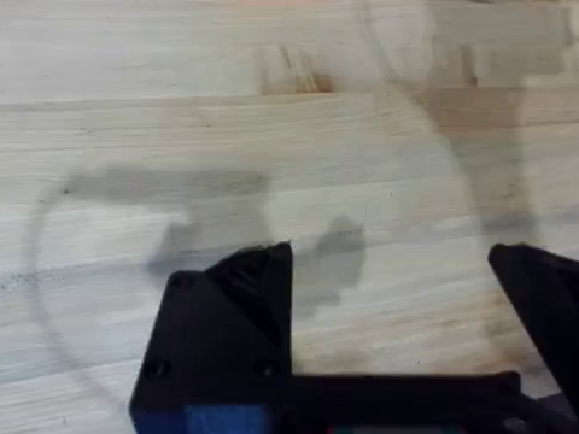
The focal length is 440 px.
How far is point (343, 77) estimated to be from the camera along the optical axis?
0.43 m

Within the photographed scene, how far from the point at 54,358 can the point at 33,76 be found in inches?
9.37

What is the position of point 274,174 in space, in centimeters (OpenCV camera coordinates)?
(-1.4, -4.1, 42.0)

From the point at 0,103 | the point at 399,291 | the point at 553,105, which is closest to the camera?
the point at 0,103

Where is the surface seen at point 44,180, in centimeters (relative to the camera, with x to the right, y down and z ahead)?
(-20.6, -3.1, 37.0)

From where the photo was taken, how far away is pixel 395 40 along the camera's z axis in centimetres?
44.8

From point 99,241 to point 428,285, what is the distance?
0.33 metres

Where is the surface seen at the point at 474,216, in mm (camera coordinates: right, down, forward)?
(202, -1, 477)

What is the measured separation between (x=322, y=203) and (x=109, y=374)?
0.818 feet

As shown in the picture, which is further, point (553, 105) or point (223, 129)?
point (553, 105)

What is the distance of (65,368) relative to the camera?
0.38 meters

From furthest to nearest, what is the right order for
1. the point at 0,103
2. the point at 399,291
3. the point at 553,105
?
the point at 553,105, the point at 399,291, the point at 0,103

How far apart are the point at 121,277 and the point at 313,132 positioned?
223 millimetres

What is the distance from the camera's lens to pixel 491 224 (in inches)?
19.02

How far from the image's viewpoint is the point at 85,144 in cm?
37.7

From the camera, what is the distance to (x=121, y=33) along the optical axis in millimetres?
382

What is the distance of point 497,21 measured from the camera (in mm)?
478

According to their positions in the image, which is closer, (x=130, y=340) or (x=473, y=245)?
(x=130, y=340)

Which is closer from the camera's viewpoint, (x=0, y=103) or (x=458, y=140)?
(x=0, y=103)

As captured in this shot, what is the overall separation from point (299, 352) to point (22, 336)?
9.63 inches

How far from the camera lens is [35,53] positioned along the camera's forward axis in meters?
0.37

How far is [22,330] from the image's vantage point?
369 mm

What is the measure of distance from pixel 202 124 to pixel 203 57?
61mm
